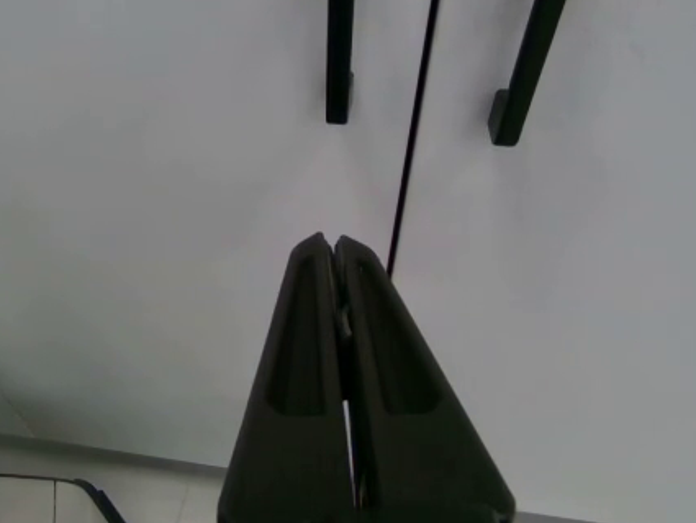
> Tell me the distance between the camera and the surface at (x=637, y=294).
The camera is 0.31m from the surface at (x=637, y=294).
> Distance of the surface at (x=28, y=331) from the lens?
0.42m from the camera.
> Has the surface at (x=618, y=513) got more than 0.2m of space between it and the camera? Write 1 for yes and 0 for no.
1
